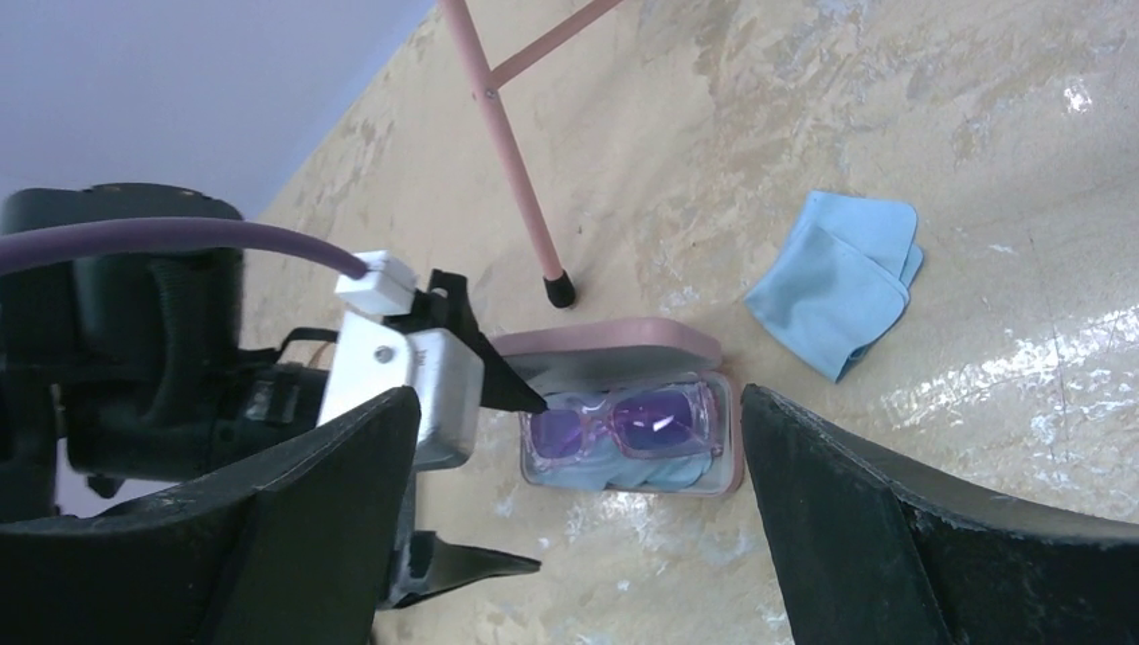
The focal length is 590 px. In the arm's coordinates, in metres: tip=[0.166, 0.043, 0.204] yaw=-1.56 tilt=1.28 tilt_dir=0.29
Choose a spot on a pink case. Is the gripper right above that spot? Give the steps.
Pink case: at (595, 356)
Spot straight below the gripper: (844, 485)
Gap right in the picture ≈ -0.093 m
Gap up in the picture ≈ 0.069 m
Picture right, in the arm's axes = (cos(yaw), sin(yaw)) = (cos(-1.56), sin(-1.56)) = (0.011, -1.000)
Picture up, in the arm's axes = (-sin(yaw), cos(yaw)) = (1.000, 0.011)
Move = gap right · picture right + gap up · picture up = -0.093 · (0.011, -1.000) + 0.069 · (1.000, 0.011) = (0.068, 0.094) m
Target = tip + move = (0.166, 0.043) + (0.068, 0.094) = (0.234, 0.137) m
Length of the move = √(0.068² + 0.094²) = 0.116 m
Lined up (within 0.02 m)? 0.116 ≥ 0.02, so no
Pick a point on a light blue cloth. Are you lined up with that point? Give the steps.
Light blue cloth: at (828, 301)
Spot straight below the gripper: (844, 485)
Gap right in the picture ≈ 0.011 m, after correcting for the viewing angle (in raw pixels, the point is left of the landing spot)
Gap up in the picture ≈ 0.090 m
Picture right, in the arm's axes = (cos(yaw), sin(yaw)) = (cos(-1.56), sin(-1.56)) = (0.011, -1.000)
Picture up, in the arm's axes = (-sin(yaw), cos(yaw)) = (1.000, 0.011)
Move = gap right · picture right + gap up · picture up = 0.011 · (0.011, -1.000) + 0.090 · (1.000, 0.011) = (0.090, -0.010) m
Target = tip + move = (0.166, 0.043) + (0.090, -0.010) = (0.256, 0.033) m
Length of the move = √(0.090² + (-0.010)²) = 0.091 m
Lined up (within 0.02 m)? 0.091 ≥ 0.02, so no
